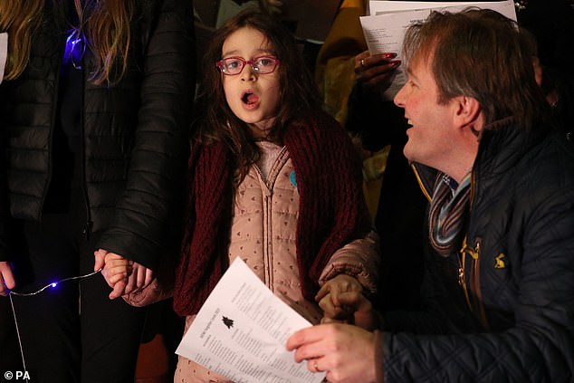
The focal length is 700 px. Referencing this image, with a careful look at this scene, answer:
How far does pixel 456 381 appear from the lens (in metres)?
1.47

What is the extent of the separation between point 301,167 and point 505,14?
0.81 metres

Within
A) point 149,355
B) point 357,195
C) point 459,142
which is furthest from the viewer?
point 149,355

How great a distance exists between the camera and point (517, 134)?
1.64 metres

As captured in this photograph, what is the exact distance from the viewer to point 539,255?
5.04 ft

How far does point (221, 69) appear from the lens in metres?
2.15

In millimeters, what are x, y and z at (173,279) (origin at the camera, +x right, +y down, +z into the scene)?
(-354, 273, 2178)

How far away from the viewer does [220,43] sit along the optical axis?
87.5 inches

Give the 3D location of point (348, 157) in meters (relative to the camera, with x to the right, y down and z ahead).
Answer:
(0.19, -0.10, 2.12)

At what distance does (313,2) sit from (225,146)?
3.79 feet

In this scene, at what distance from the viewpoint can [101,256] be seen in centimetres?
203

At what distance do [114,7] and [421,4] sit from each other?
1.00 metres

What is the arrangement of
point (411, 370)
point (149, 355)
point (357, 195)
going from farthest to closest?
point (149, 355) > point (357, 195) > point (411, 370)

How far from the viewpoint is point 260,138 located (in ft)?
7.17

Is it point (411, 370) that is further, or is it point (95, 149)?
point (95, 149)

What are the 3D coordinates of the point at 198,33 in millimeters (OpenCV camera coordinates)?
(-319, -569, 2525)

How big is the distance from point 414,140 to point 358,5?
1261 mm

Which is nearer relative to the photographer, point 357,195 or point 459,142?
point 459,142

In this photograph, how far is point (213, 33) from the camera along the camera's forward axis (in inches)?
97.9

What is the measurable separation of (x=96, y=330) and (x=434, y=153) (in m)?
1.17

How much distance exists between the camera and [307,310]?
2.01m

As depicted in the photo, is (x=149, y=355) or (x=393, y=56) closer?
(x=393, y=56)

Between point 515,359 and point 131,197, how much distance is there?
1153 mm
